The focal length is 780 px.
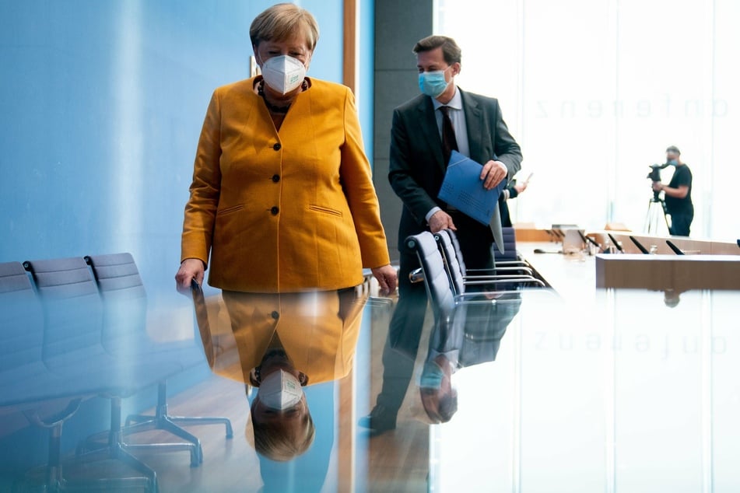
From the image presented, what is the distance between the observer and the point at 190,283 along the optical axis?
5.34 ft

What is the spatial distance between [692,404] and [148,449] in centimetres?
39

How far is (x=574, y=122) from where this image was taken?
1040cm

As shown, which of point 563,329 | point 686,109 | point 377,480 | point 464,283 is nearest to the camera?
point 377,480

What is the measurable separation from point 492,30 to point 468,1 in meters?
0.50

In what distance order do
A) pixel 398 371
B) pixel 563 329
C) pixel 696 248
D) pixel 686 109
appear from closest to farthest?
pixel 398 371 < pixel 563 329 < pixel 696 248 < pixel 686 109

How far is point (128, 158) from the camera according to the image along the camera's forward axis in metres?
3.36

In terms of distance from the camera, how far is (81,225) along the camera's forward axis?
2.97 m

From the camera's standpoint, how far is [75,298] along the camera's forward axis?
1804 mm

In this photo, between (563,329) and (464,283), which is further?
(464,283)

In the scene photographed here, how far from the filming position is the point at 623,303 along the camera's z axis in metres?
1.65

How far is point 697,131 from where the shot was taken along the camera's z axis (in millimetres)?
10391

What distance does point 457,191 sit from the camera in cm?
245

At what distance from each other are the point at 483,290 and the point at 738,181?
9100 millimetres

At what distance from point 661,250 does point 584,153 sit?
5.77m

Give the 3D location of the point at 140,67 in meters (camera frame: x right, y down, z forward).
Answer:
(-1.02, -0.80, 3.46)

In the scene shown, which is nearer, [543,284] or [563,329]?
[563,329]

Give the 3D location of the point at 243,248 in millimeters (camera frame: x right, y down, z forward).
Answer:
(-263, 4, 1617)

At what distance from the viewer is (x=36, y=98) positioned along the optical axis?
273 cm

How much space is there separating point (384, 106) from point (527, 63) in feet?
6.54

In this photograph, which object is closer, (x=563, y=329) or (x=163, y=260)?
(x=563, y=329)

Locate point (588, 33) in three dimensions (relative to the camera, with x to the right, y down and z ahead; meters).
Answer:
(2.92, -2.84, 10.40)

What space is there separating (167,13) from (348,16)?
16.6ft
